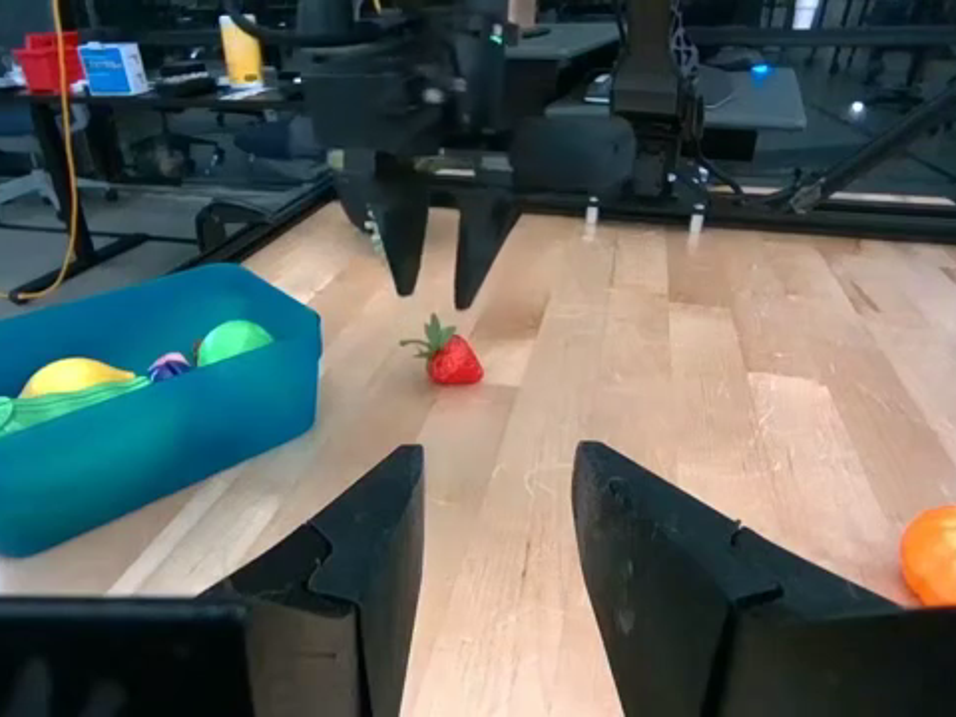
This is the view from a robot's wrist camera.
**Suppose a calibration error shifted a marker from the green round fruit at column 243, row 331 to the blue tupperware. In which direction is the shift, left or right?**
Left.

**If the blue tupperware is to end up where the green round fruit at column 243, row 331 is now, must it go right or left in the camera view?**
Right.

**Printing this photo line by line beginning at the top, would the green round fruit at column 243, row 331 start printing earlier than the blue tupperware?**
Yes.

